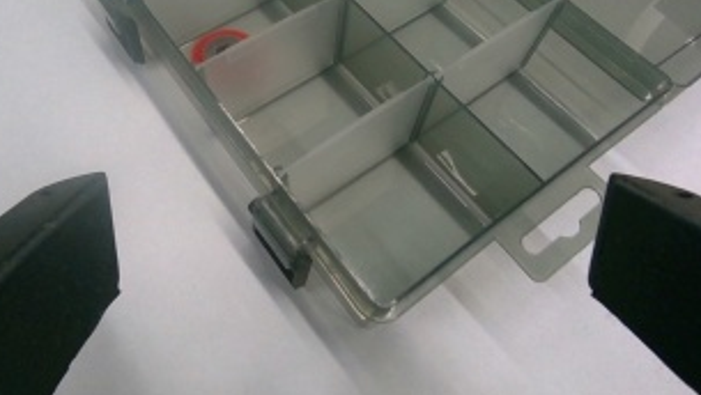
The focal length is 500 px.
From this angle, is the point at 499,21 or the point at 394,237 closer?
the point at 394,237

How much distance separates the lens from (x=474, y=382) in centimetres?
16.9

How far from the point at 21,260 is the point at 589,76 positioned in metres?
0.226

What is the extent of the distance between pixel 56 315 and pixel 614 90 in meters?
0.227

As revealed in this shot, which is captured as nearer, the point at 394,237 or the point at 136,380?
the point at 136,380

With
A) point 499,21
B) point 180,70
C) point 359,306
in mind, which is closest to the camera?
point 359,306

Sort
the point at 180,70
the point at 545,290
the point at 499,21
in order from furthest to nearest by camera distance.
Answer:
the point at 499,21 > the point at 545,290 > the point at 180,70

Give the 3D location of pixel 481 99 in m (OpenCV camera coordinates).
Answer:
(0.054, -0.041, 0.213)

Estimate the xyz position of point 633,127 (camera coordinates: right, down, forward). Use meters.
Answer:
(0.092, -0.023, 0.171)

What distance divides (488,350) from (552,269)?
0.040 metres

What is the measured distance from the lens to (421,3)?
22.0cm

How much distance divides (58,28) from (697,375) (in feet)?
0.810

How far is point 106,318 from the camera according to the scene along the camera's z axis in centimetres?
16.4

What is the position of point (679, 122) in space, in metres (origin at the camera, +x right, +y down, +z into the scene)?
(0.137, -0.032, 0.220)

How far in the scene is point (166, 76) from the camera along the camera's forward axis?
20.5 centimetres

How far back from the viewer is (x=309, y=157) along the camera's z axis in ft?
0.487

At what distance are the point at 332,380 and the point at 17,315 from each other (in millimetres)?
118

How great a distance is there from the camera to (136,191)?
183 millimetres

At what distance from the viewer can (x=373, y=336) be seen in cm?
17.1

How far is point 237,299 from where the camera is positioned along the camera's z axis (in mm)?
171

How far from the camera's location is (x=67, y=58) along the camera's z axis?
8.05 inches

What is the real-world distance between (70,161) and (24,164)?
18 millimetres

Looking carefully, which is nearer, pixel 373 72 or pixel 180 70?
pixel 180 70
